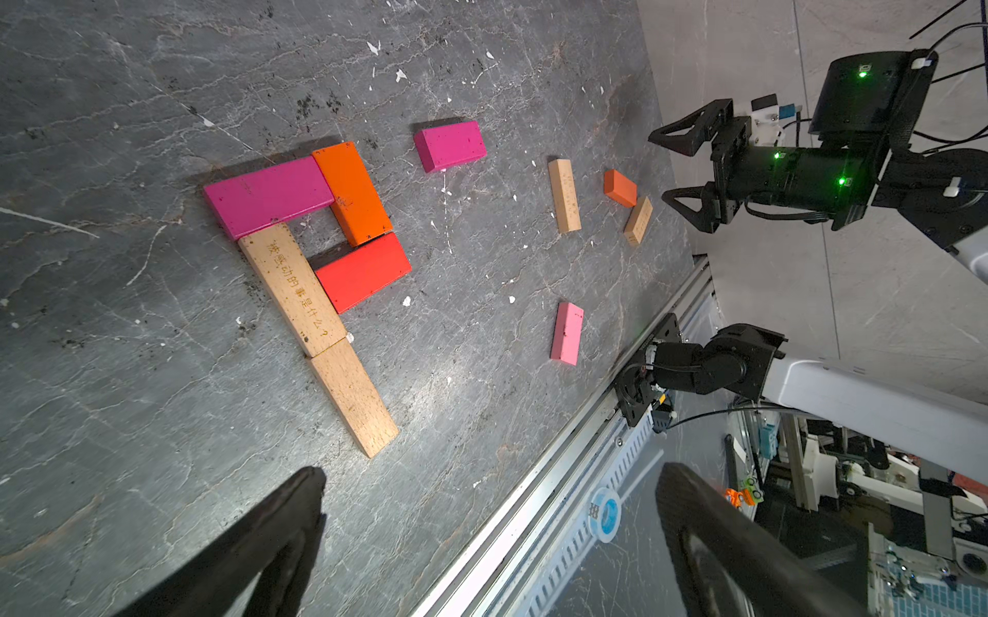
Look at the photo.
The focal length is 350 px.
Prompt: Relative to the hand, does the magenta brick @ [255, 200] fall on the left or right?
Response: left

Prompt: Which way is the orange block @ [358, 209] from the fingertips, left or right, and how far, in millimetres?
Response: left by 90 millimetres

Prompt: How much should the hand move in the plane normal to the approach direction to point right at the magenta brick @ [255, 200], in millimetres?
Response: left by 133 millimetres, up by 45 millimetres

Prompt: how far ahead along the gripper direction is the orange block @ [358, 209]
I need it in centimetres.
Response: 17.0 centimetres

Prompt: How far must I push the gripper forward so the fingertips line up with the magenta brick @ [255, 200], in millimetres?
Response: 134 millimetres

